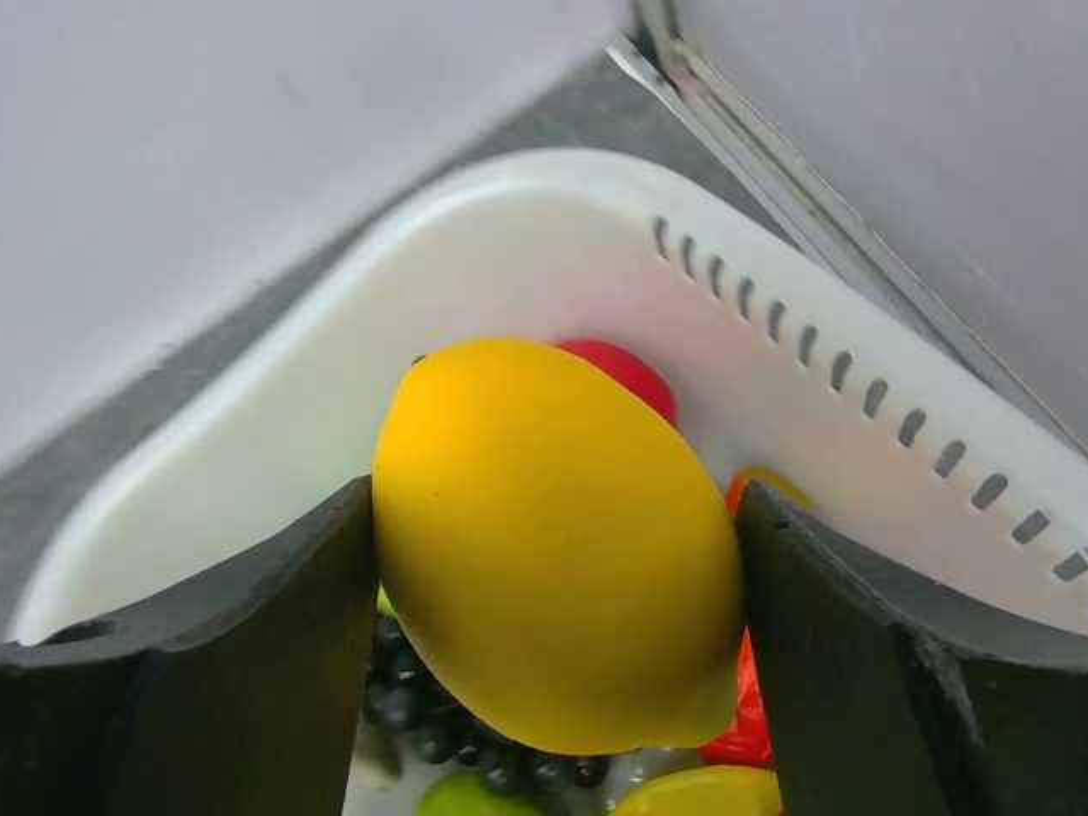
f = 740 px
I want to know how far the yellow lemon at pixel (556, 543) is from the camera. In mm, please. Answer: 116 millimetres
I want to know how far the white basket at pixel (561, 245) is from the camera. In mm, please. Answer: 266 millimetres
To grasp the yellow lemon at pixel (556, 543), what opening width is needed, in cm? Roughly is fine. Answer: 6 centimetres
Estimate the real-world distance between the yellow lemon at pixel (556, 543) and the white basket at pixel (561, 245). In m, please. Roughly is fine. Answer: 0.17 metres
